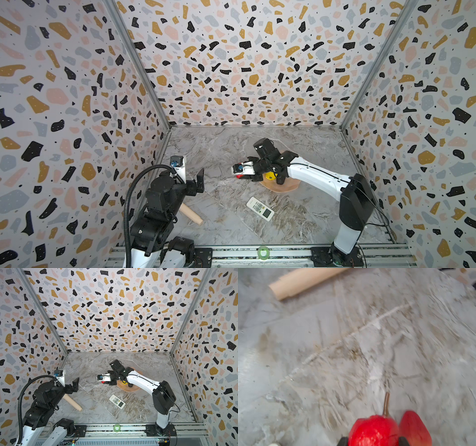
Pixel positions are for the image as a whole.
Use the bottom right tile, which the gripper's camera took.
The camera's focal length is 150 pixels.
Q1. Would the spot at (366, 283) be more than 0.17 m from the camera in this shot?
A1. Yes.

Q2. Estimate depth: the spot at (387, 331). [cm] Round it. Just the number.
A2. 32

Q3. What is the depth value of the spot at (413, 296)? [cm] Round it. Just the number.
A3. 38

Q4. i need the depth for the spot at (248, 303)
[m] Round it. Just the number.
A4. 0.27

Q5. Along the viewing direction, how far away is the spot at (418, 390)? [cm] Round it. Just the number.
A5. 30

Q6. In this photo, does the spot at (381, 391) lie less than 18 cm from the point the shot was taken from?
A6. No.

